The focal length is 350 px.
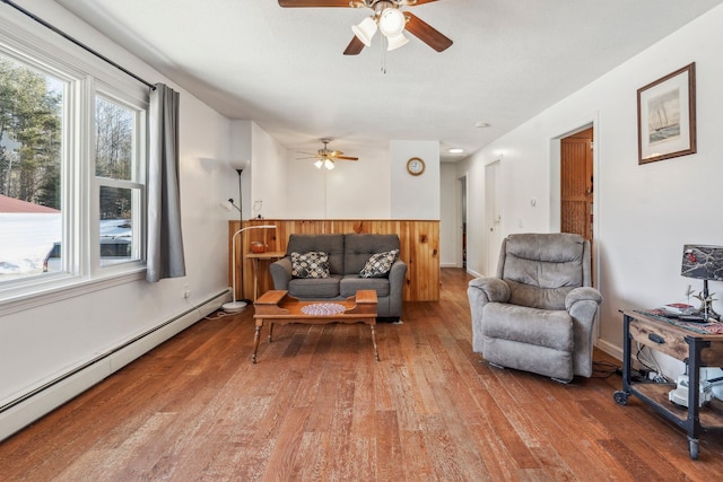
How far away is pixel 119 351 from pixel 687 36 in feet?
14.4

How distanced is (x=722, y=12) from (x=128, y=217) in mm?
4252

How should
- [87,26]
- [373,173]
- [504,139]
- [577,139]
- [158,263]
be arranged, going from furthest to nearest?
[373,173]
[504,139]
[577,139]
[158,263]
[87,26]

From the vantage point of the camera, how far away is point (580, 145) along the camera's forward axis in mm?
4074

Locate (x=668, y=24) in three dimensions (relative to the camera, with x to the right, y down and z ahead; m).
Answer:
(1.95, -1.38, 2.20)

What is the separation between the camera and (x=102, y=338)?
2439 millimetres

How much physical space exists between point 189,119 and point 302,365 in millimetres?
2728

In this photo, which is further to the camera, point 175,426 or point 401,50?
point 401,50

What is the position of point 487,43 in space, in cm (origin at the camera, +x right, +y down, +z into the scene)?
(90, -141, 248)

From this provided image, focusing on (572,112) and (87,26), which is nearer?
(87,26)

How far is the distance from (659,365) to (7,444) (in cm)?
392

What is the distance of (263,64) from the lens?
285 cm

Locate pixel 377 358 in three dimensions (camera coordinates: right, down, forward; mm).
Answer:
(130, 933, 2758)

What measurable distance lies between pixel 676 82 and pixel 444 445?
2681 millimetres

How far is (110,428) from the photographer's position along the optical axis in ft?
6.05

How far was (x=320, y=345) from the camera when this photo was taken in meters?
3.10

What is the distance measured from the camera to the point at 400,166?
215 inches

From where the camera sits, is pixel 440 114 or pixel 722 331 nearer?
pixel 722 331

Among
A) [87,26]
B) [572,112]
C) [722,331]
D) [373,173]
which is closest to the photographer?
[722,331]

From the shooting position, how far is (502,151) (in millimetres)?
5137

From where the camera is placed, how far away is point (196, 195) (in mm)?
3721

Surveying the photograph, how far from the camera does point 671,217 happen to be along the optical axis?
7.65ft

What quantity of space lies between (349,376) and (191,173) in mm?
2645
